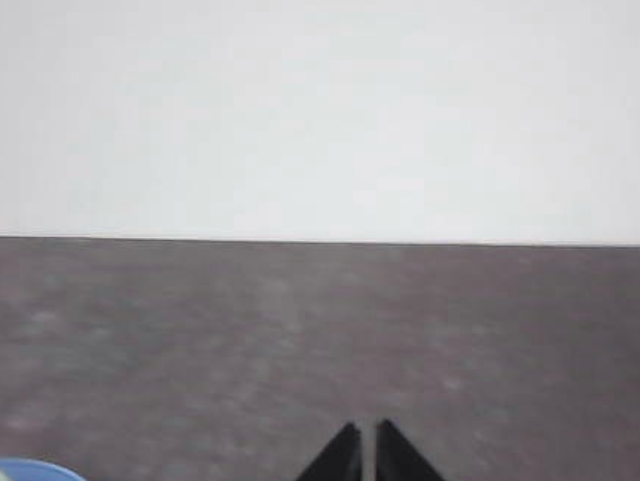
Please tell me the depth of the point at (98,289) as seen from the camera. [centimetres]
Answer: 72.1
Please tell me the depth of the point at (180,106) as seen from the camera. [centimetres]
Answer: 75.7
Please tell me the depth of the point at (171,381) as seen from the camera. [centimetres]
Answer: 54.5
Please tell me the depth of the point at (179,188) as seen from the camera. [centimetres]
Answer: 79.8
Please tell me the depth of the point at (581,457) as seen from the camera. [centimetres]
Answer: 41.7
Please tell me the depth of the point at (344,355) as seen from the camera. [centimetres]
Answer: 55.7
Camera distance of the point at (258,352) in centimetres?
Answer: 57.5
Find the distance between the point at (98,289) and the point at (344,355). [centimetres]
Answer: 30.4
